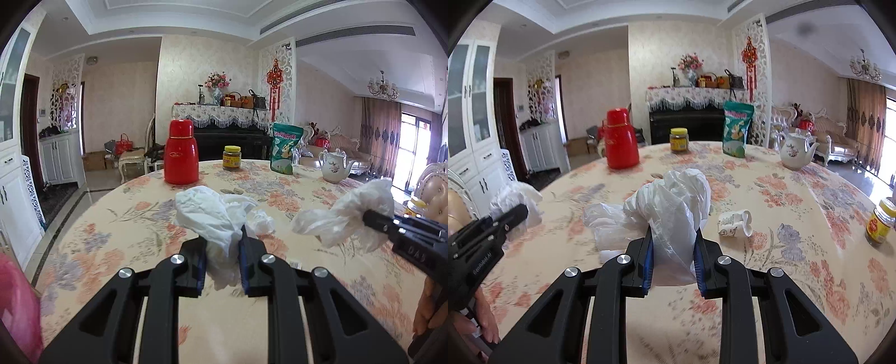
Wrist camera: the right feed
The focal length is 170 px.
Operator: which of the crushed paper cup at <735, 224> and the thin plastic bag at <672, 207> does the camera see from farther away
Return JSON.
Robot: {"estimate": "crushed paper cup"}
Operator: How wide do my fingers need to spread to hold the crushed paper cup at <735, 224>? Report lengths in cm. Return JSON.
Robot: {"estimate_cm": 4.7}
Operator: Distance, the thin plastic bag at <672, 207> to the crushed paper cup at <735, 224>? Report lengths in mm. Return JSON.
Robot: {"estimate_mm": 231}
